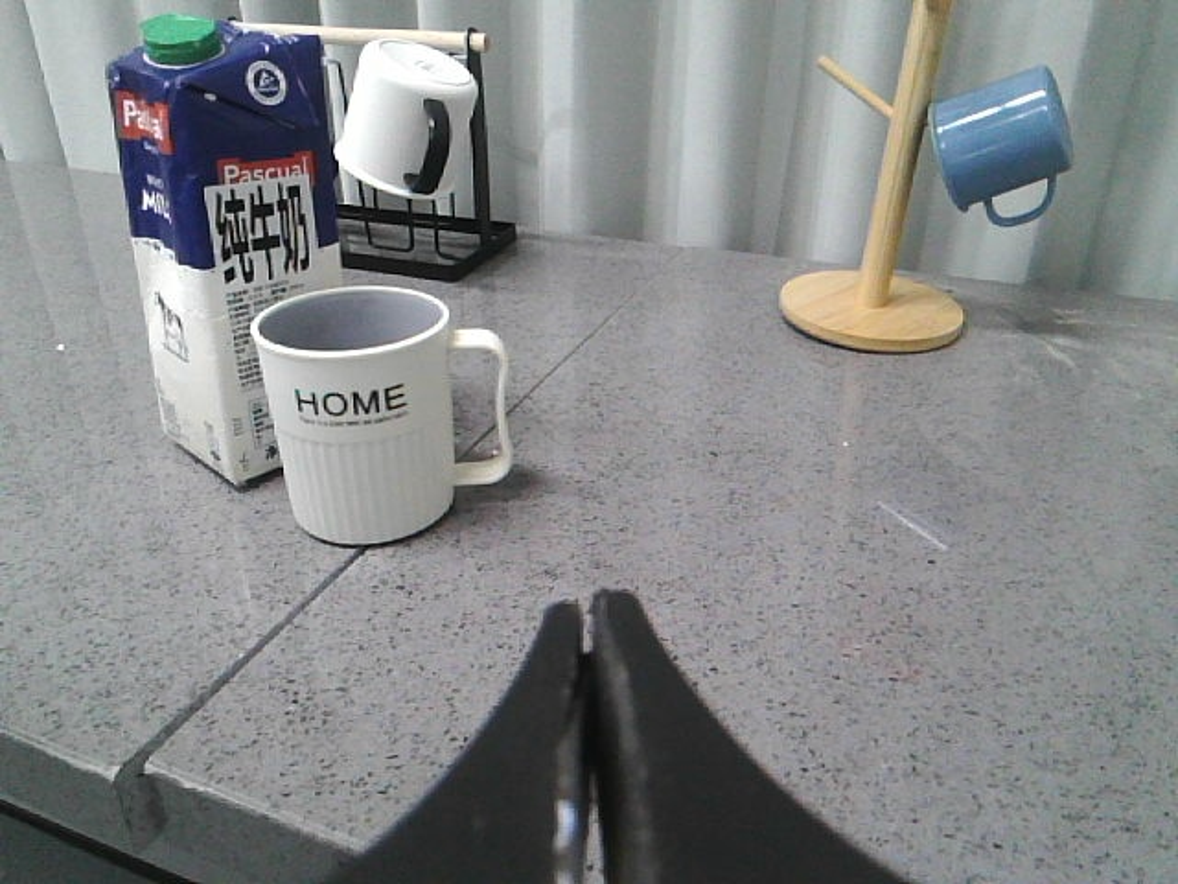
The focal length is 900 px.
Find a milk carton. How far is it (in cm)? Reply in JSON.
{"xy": [218, 105], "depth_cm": 37.3}
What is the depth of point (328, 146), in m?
0.418
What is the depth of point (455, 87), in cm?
64.6
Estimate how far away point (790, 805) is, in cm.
7.0
